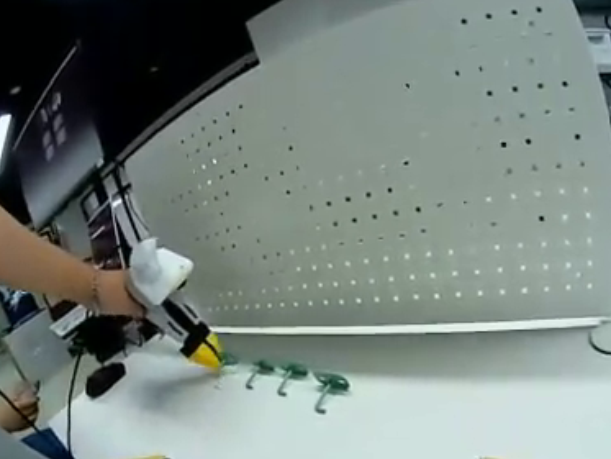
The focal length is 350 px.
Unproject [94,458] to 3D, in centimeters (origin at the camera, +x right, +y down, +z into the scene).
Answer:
(-29.2, 28.5, 32.4)

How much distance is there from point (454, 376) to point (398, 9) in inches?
14.85

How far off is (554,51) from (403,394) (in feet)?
1.215

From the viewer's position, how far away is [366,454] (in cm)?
23.9

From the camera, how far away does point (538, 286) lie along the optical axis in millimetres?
306

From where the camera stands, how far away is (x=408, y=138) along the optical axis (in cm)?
33.8

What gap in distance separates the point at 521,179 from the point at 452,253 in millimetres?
112

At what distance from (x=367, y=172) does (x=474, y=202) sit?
4.64 inches

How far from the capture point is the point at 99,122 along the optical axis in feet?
2.251

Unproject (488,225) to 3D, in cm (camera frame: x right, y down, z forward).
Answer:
(18.6, -1.1, 32.1)

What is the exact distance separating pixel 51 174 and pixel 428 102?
3.269ft

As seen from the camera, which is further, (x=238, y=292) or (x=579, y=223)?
(x=238, y=292)

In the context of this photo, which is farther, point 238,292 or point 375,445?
point 238,292

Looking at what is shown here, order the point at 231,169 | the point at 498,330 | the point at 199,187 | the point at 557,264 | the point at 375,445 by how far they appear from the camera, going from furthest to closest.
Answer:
1. the point at 199,187
2. the point at 231,169
3. the point at 498,330
4. the point at 557,264
5. the point at 375,445

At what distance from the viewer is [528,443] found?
18.5 cm

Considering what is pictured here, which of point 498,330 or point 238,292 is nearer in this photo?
point 498,330

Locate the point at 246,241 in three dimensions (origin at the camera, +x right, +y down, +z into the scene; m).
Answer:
(-0.085, 0.017, 0.501)

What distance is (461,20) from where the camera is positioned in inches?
10.59

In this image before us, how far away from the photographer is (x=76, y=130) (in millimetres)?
716

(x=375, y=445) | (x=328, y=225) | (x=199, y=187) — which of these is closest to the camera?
(x=375, y=445)

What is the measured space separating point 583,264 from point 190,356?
0.497 metres

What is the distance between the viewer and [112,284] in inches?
16.05

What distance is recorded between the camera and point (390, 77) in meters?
0.327
